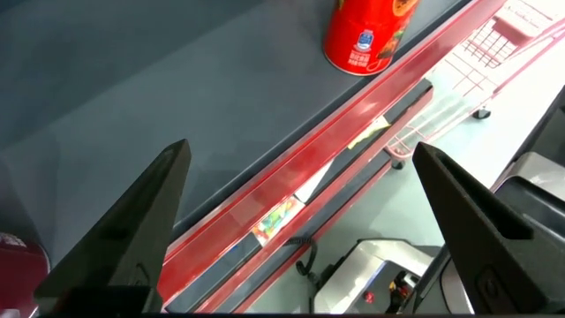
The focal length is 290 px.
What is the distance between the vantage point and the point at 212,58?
269mm

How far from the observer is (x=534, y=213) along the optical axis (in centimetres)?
37.4

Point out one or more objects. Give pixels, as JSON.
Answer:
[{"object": "red wire cart", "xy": [511, 35]}]

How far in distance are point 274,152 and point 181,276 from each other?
0.378ft

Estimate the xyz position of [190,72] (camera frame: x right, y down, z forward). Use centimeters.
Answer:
(-8.4, -8.3, 26.1)

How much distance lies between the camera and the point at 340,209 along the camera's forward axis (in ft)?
3.547

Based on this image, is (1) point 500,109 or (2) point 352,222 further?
(1) point 500,109

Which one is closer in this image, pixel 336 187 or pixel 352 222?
pixel 336 187

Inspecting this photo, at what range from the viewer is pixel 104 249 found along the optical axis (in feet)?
0.242

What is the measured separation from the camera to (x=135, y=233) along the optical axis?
7.9 cm

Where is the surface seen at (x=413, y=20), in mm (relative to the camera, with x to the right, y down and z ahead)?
(136, -150, 299)

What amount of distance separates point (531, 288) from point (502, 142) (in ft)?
5.725

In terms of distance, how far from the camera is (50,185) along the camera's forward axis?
0.690 ft

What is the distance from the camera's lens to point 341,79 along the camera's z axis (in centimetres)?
26.4

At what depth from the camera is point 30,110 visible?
0.777 feet

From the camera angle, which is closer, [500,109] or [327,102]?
[327,102]

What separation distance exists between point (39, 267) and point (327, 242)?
1.043m

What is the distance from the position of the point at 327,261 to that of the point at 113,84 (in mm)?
1016
